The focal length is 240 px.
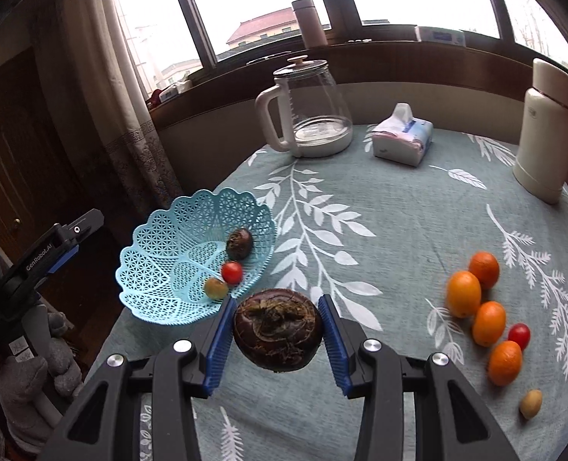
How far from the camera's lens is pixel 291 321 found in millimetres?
95

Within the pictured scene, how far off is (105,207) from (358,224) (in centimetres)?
154.4

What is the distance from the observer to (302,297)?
0.11 meters

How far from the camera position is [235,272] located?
0.26m

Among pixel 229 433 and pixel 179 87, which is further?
pixel 179 87

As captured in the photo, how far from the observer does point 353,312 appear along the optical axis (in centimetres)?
21.2

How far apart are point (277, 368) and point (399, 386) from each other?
0.182 ft

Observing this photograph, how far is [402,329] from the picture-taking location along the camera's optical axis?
184 mm

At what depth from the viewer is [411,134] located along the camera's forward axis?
341 mm

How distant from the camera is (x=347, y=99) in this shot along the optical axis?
55.3 cm

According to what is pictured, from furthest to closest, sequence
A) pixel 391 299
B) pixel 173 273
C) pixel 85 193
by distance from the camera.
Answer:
pixel 85 193
pixel 173 273
pixel 391 299

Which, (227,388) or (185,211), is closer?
(227,388)

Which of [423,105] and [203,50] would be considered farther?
[203,50]

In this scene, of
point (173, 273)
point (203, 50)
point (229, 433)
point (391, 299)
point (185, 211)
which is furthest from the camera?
point (203, 50)

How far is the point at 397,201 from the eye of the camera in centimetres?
30.1

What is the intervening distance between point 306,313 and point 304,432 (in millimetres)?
132

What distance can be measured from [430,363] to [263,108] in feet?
1.38

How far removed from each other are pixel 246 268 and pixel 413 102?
1.879ft

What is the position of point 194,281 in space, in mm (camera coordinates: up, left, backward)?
(-64, 114, -282)

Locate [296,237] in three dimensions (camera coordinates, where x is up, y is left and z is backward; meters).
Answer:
(-0.009, -0.017, -0.306)

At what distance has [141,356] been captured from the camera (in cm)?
21.6

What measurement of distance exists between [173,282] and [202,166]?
767mm

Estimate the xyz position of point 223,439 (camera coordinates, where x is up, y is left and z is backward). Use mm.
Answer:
(-186, 53, -142)
